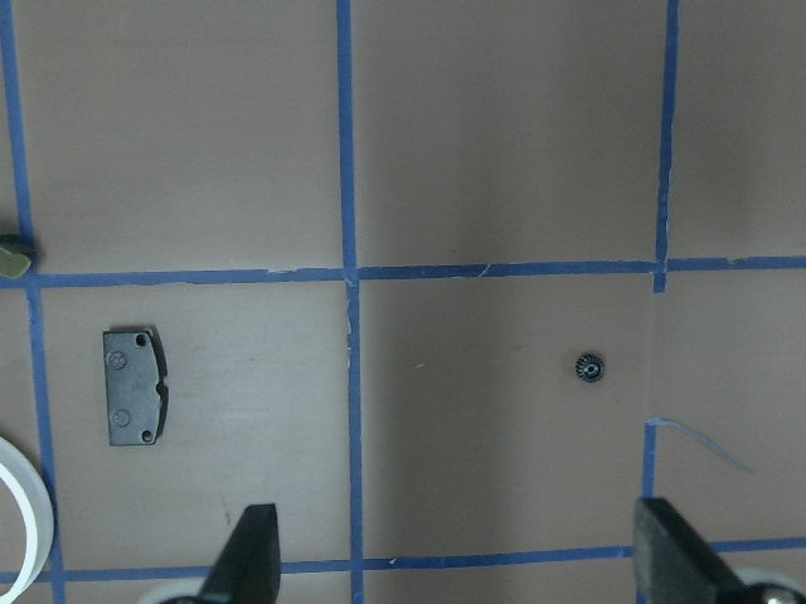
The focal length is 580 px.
How far ahead of the fingertips is the small black bearing gear located at (588, 364), measured along the gripper's pointing direction in centimetres? Answer in JSON. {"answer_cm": 30.2}
I need to line up with the small black bearing gear located at (588, 364). How far sideways in centimetres? Answer in JSON. Positive means right. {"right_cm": 12.9}
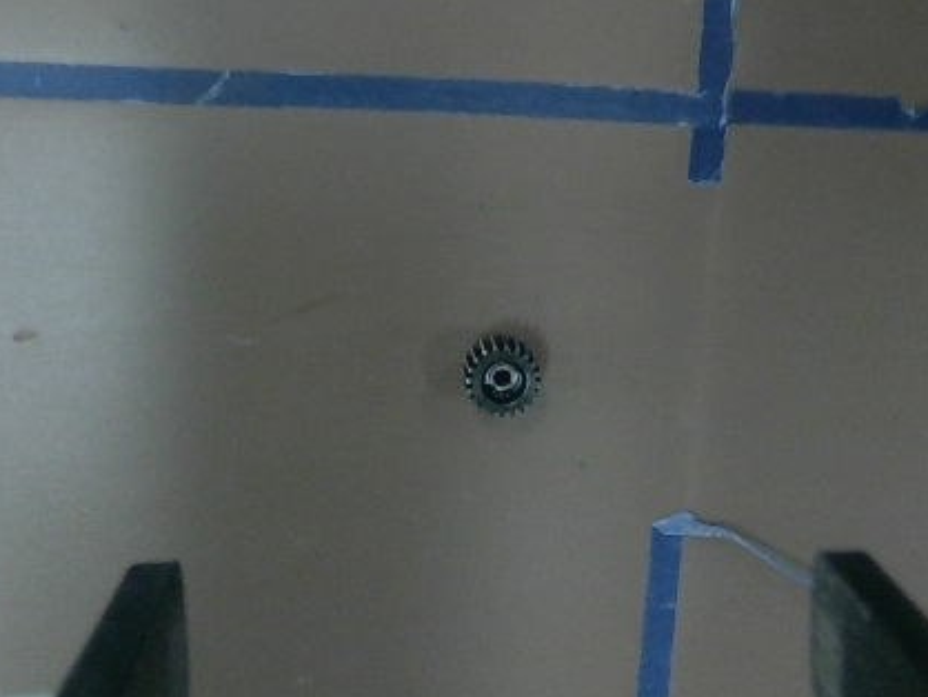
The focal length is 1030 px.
How far ahead of the fingertips is the gear located at (500, 367), measured along the gripper's pointing direction in centimetres? Answer in JSON. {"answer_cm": 13.6}
I need to line up with the gear located at (500, 367). How far sideways in centimetres? Answer in JSON. Count right as positive. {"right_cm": 1.2}
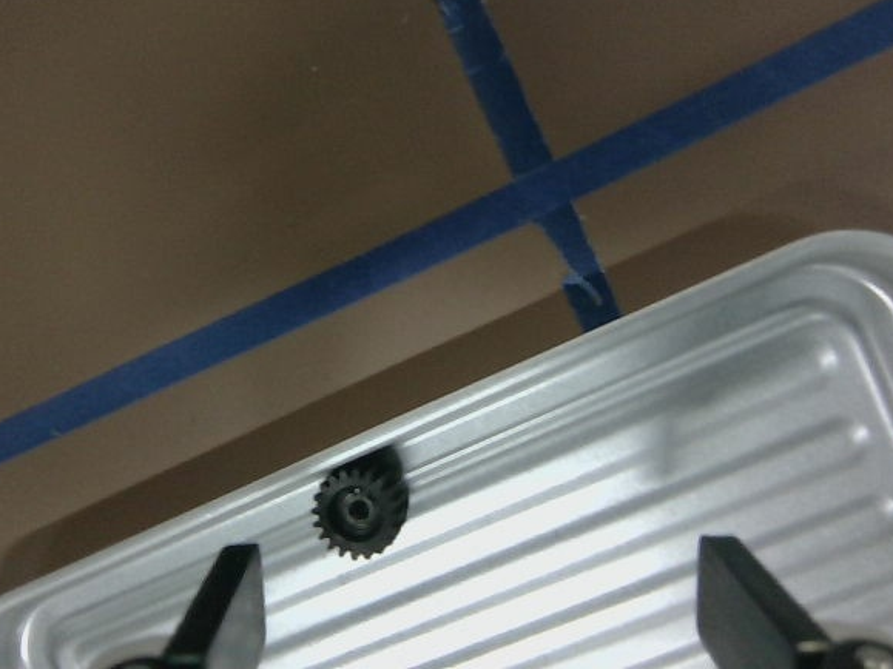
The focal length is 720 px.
How far ahead of the fingertips is the gear located at (363, 503), measured along the gripper's pointing direction in centimetres? Answer in JSON. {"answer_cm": 0.9}
I need to line up with the gear located at (363, 503). How far sideways in centimetres? Answer in JSON. Positive means right. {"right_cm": -2.6}
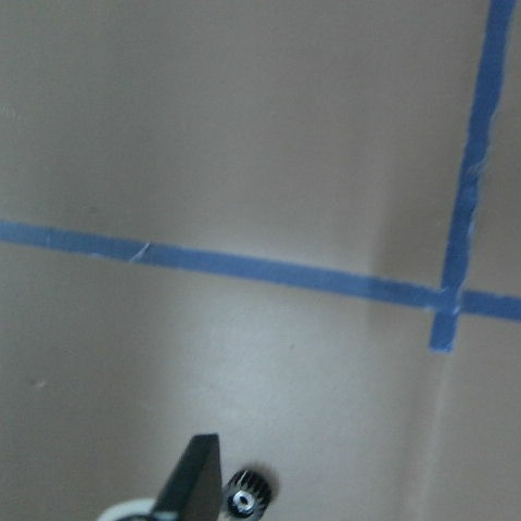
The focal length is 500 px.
How far ahead of the fingertips is the small black bearing gear located at (248, 494), measured along the gripper's pointing direction in centimetres? Answer in JSON. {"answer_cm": 6.7}
I need to line up with the small black bearing gear located at (248, 494). How far sideways in centimetres? Answer in JSON. Positive means right. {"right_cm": -5.1}
